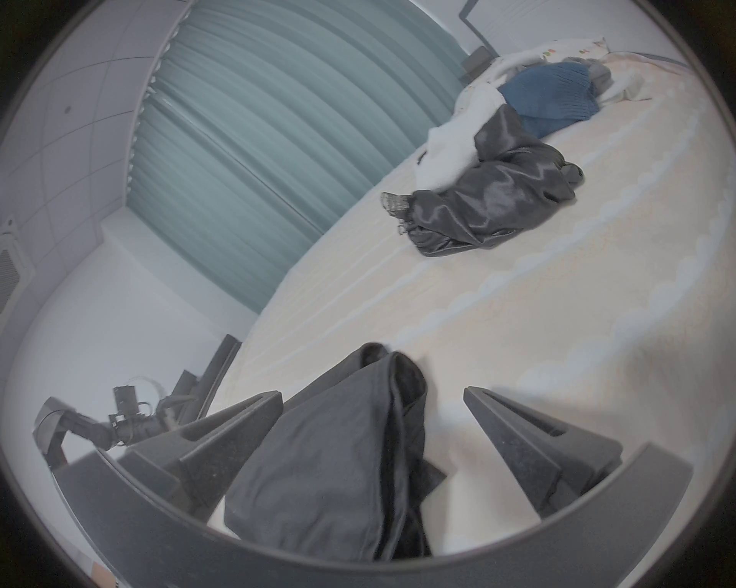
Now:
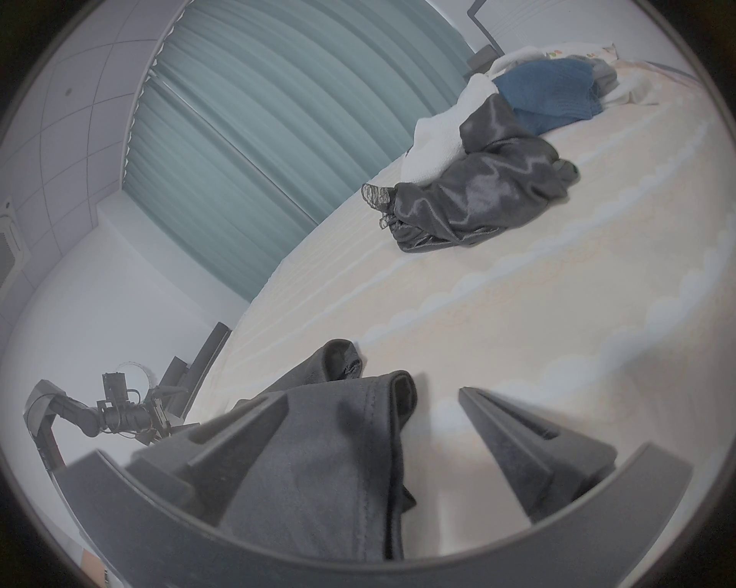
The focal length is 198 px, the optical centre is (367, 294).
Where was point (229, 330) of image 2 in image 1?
[238, 341]
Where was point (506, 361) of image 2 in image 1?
[536, 347]
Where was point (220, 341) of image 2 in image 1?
[229, 352]
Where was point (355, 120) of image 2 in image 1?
[355, 129]
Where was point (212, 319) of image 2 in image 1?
[221, 331]
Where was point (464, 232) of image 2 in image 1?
[483, 235]
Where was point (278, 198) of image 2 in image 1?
[283, 209]
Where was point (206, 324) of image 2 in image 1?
[215, 337]
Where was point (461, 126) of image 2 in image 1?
[475, 137]
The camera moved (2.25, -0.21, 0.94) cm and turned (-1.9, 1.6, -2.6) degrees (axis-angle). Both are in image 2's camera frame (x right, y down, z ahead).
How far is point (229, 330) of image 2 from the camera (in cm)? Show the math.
In image 1: (238, 341)
Lens distortion: too large to triangulate
Estimated depth ≈ 213.9 cm
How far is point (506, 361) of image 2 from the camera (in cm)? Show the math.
In image 1: (536, 347)
Lens distortion: too large to triangulate
Estimated depth ≈ 8.3 cm
